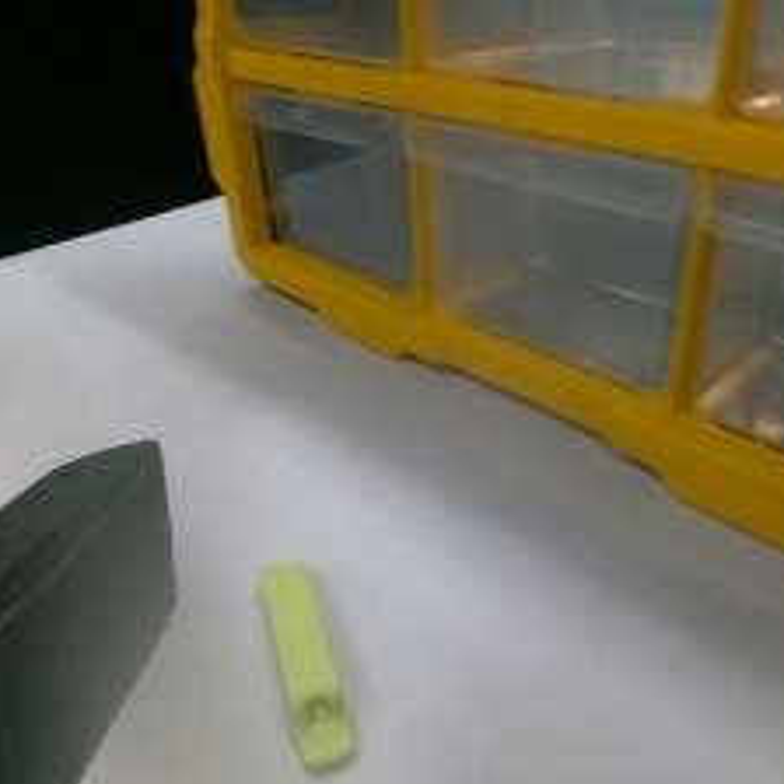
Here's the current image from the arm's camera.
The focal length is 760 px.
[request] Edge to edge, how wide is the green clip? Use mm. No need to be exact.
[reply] Approximately 14 millimetres.
